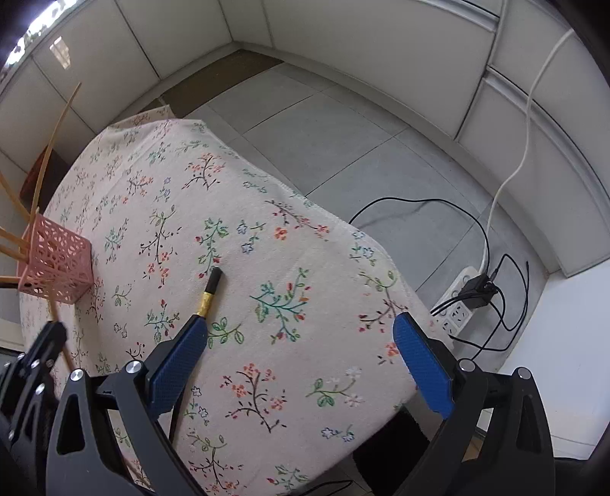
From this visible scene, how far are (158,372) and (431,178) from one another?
23.01 inches

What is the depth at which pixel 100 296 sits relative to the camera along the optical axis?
189 mm

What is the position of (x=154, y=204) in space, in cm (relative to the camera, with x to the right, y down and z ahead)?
(-16.5, -4.9, 21.7)

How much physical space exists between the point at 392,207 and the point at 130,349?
0.500 meters

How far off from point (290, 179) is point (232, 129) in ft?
0.937

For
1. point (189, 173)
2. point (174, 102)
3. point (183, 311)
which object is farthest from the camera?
point (174, 102)

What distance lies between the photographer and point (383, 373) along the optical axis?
0.461 ft

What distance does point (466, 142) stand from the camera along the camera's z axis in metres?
0.384

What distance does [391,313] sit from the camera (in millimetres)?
155

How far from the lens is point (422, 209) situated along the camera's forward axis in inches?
18.02

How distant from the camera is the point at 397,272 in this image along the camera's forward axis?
0.171 meters

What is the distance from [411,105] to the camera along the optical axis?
0.447m

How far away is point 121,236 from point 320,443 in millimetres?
285

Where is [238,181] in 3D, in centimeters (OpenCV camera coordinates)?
(-6.3, -6.3, 21.1)

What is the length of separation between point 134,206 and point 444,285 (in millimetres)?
521

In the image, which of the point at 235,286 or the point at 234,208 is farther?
the point at 234,208

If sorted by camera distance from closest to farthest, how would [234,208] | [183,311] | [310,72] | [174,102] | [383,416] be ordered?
[383,416], [183,311], [234,208], [310,72], [174,102]

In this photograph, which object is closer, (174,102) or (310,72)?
(310,72)

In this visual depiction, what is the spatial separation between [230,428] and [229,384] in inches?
1.54

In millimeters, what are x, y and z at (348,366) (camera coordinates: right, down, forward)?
(31, 81, 146)

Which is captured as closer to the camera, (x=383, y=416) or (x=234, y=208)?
(x=383, y=416)

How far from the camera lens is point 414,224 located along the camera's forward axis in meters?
0.448
